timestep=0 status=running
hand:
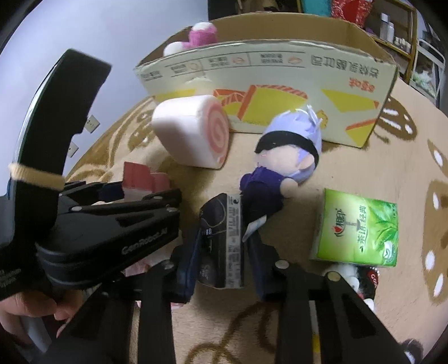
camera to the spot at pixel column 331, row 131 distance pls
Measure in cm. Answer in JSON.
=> {"value_cm": 15.0}
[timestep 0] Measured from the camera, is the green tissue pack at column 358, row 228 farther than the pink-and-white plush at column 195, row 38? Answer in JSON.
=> {"value": false}
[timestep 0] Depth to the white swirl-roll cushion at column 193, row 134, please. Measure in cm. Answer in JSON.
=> {"value_cm": 13.4}
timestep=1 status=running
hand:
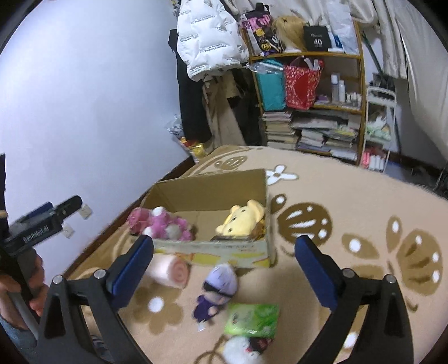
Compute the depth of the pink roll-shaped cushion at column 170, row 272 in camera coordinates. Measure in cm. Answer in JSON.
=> {"value_cm": 25.2}
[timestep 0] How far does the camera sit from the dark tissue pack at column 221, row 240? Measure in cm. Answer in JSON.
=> {"value_cm": 10.1}
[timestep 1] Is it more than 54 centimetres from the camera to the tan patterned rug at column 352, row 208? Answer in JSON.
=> {"value": false}
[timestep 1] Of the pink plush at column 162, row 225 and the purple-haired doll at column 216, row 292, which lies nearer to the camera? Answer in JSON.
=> {"value": "purple-haired doll"}
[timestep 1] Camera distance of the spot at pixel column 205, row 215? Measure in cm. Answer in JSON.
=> {"value_cm": 40.8}
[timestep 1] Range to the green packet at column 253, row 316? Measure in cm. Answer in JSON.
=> {"value_cm": 19.5}
